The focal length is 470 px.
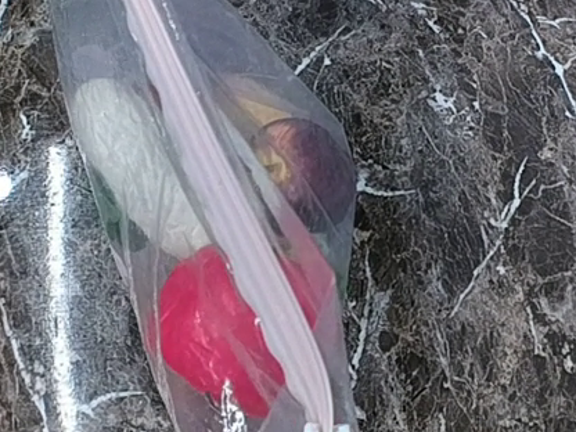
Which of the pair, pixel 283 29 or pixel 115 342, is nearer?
pixel 115 342

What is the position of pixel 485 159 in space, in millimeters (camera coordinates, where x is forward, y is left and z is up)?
(397, -176, 51)

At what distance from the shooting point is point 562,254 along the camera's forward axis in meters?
0.38

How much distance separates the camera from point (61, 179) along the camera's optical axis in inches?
14.21

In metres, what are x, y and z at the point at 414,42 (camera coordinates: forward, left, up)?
(0.426, -0.120, 0.169)

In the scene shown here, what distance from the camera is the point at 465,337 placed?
35.2cm

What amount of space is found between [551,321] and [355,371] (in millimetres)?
181

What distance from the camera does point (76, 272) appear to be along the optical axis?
0.34 m

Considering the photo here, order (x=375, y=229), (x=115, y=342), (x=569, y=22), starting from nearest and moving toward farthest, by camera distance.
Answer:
(x=115, y=342) < (x=375, y=229) < (x=569, y=22)

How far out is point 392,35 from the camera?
427mm

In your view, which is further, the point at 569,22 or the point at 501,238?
the point at 569,22

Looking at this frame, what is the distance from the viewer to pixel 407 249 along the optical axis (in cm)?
36.8

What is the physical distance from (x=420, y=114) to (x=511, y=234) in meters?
0.13

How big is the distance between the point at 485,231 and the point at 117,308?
304 millimetres

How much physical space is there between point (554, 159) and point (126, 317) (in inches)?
15.92

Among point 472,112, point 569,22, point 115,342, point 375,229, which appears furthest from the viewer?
point 569,22

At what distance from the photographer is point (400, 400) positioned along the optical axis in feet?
1.10

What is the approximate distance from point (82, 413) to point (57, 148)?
0.701 feet

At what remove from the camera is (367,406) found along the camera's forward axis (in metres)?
0.33

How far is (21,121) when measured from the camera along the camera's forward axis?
372mm

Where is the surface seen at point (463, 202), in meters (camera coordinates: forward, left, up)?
(0.384, -0.148, 0.011)

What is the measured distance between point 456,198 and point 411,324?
0.11 meters

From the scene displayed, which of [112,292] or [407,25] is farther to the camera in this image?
[407,25]
